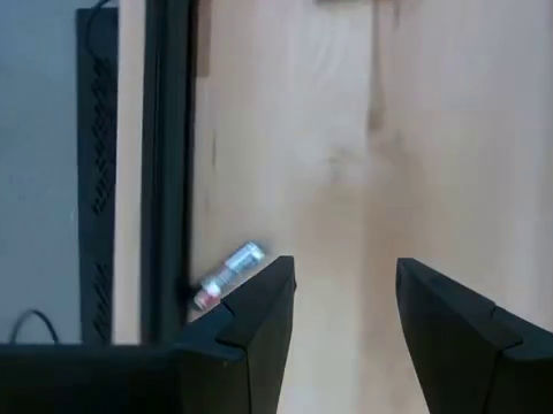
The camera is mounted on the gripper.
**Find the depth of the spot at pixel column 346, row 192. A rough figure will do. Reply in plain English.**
Estimated at 199 millimeters.

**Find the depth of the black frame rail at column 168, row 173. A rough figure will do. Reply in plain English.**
Estimated at 206 millimeters.

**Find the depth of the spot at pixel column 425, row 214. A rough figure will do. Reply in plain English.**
Estimated at 190 millimeters.

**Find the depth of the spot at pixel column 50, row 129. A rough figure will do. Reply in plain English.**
Estimated at 906 millimeters.

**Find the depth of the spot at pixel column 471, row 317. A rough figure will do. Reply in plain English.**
Estimated at 65 millimeters.

